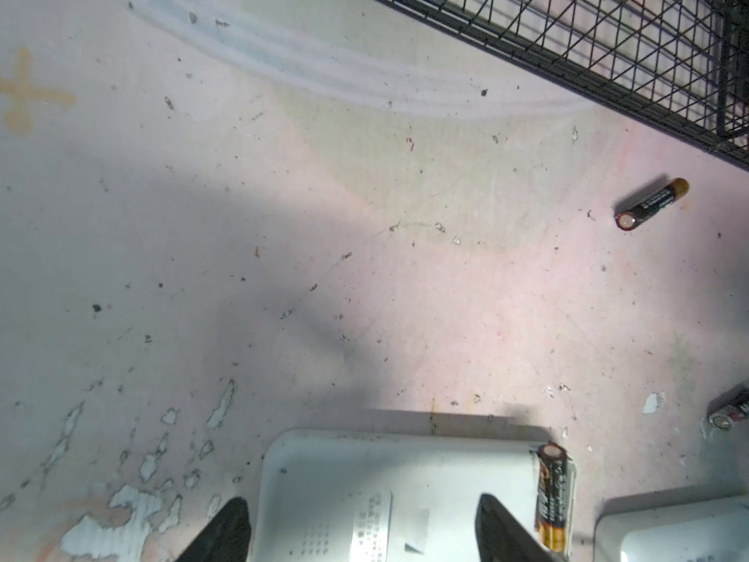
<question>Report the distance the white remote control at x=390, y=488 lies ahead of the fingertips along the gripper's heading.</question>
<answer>~0.019 m</answer>
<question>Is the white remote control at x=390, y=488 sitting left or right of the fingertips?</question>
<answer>Right</answer>
